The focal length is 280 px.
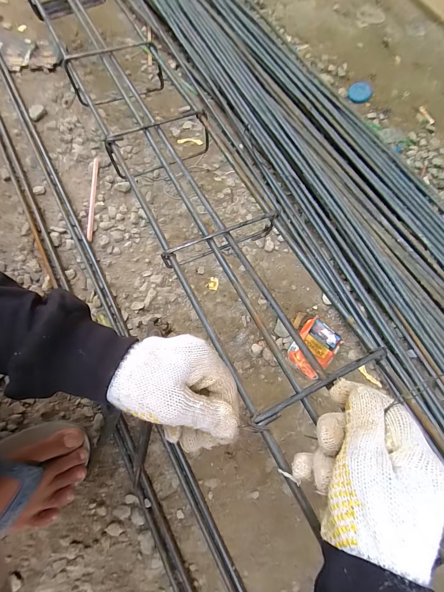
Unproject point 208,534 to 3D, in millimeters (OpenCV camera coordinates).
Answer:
(-17, 303, 351)

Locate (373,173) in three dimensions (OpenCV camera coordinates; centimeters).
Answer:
(31.0, -25.0, 56.5)

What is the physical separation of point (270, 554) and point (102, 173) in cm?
68.2

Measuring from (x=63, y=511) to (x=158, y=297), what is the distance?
309 millimetres

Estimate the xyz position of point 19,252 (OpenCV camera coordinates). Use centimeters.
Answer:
(-35.5, -7.7, 48.4)

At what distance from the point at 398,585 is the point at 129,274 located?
1.516 ft

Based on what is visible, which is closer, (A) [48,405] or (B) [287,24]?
(A) [48,405]

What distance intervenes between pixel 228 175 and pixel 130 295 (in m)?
0.309

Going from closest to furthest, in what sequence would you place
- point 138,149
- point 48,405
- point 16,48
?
1. point 48,405
2. point 138,149
3. point 16,48

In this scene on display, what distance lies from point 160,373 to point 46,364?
0.266ft

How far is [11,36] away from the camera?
2.360 ft

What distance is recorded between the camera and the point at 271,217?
1.055 ft

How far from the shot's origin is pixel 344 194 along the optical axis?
53.4cm

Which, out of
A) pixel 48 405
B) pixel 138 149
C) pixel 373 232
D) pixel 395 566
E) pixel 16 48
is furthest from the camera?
pixel 16 48

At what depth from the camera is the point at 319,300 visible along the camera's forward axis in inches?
19.27

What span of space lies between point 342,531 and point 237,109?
2.329ft

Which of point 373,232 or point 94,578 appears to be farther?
point 373,232

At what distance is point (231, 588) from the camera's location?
12.95 inches

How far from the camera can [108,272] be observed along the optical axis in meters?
0.479

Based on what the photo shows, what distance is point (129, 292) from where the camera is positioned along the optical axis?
0.467m

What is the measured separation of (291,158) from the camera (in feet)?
1.805

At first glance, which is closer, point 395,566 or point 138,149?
point 395,566

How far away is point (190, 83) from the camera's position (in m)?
0.675
